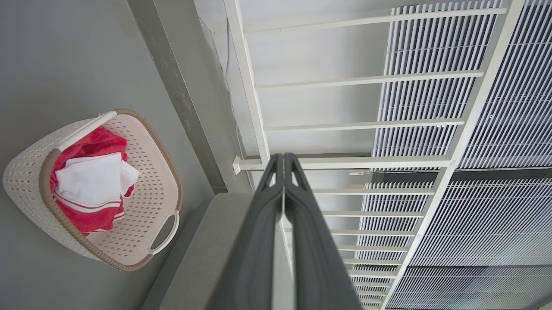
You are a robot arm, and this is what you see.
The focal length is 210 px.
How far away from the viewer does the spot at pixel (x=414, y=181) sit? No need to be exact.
Looks like 104 cm.

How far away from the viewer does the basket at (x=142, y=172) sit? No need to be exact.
Looks like 52 cm.

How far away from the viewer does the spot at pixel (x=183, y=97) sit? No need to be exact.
Looks like 71 cm.

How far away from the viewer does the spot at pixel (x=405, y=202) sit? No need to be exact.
Looks like 110 cm.

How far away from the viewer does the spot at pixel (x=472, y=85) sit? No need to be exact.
Looks like 74 cm.

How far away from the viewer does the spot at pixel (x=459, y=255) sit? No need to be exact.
Looks like 133 cm.

